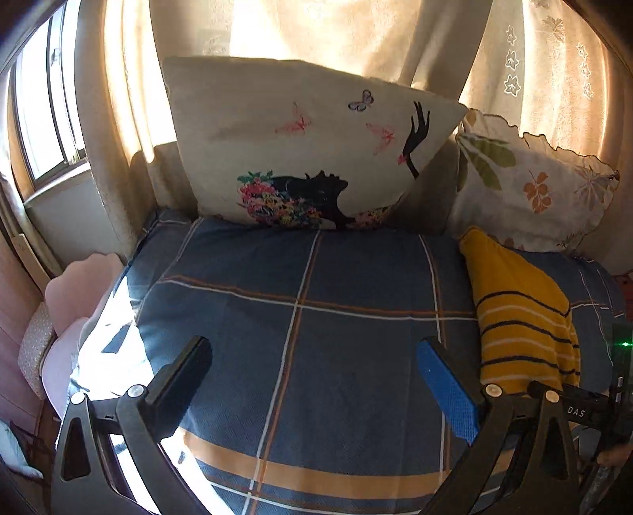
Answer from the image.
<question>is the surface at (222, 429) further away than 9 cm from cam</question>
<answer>yep</answer>
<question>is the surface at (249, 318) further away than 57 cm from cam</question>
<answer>nope</answer>
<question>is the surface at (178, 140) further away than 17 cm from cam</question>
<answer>yep</answer>
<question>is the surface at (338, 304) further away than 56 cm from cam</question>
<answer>nope</answer>
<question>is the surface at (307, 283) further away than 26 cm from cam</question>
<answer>yep</answer>
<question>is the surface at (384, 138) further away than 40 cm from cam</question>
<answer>nope</answer>
